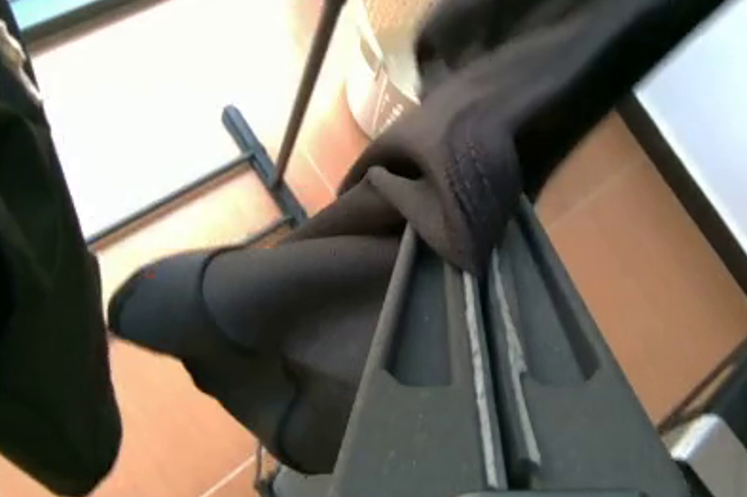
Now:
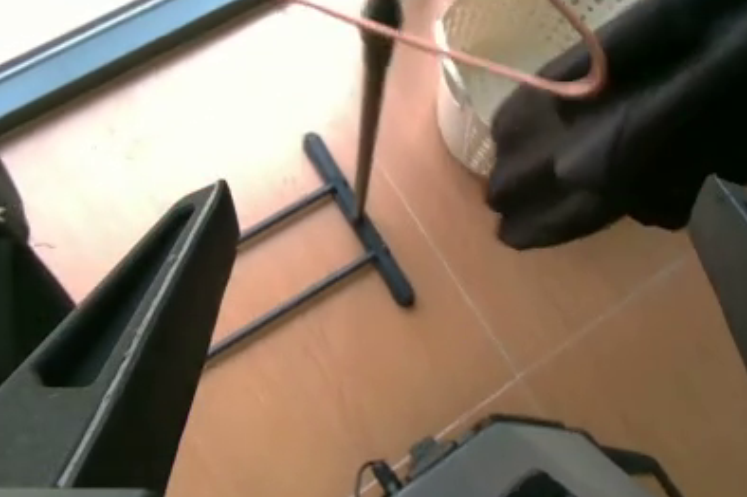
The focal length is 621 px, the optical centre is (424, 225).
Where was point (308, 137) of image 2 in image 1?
[227, 109]
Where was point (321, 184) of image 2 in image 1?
[240, 152]
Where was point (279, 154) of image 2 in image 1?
[198, 123]
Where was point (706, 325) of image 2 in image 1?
[579, 278]
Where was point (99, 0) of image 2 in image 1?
out of view
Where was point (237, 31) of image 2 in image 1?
[154, 6]
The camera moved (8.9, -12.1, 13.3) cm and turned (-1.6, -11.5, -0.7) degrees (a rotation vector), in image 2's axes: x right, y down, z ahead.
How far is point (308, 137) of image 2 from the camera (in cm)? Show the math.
Match in image 1: (227, 109)
Lens distortion: small
Without the rotation = (227, 109) rotated by (1.6, 11.5, 0.7) degrees = (358, 95)
Disparity in x = 358 − 308 = 50 px
Pixels from centre = 358 − 424 = -66 px
Depth = (focal length × move right − pixels from centre × move ahead) / disparity = (621 × 8.9 − (-66) × 13.3) / 50 = (5526.9 − (-877.8)) / 50 = 6404.7 / 50 = 128.1 cm
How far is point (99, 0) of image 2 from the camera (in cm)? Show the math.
Match in image 1: out of view, so can't triangulate
Estimated depth ≈ 128.1 cm
